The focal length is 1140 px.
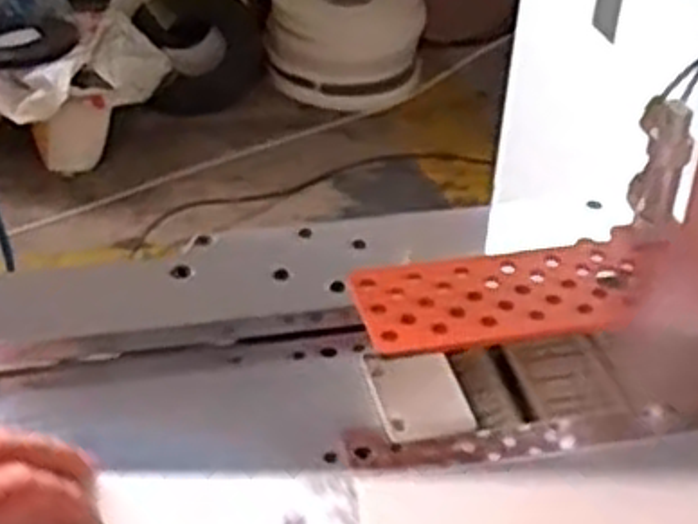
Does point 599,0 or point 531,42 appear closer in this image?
point 599,0

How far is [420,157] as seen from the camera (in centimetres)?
274.8

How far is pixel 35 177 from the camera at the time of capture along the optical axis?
2.584m

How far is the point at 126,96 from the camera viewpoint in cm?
260.7

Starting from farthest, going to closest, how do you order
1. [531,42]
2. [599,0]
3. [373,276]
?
1. [531,42]
2. [599,0]
3. [373,276]

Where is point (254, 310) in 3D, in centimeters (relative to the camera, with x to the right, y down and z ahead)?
(-6.4, 3.3, 77.3)

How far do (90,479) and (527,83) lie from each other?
91.9cm

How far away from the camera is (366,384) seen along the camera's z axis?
0.753 m

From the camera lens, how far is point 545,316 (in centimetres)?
68.6

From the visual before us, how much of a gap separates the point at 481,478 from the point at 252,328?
24.2cm

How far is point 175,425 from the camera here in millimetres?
746

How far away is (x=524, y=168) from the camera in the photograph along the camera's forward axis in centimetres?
133.8

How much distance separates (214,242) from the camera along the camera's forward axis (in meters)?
0.808

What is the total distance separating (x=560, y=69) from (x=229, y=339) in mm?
661

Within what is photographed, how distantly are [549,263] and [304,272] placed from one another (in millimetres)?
168

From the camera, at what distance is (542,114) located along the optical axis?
1.315m

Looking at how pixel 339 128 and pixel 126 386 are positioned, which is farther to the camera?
pixel 339 128

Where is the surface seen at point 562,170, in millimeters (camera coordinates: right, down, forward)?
(236, -102, 1275)

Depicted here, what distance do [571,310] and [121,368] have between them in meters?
0.290

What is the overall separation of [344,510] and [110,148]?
2207 millimetres

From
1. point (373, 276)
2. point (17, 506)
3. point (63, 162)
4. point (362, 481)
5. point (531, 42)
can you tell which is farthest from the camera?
point (63, 162)

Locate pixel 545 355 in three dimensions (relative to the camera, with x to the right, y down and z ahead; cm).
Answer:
(13.1, 6.2, 77.1)
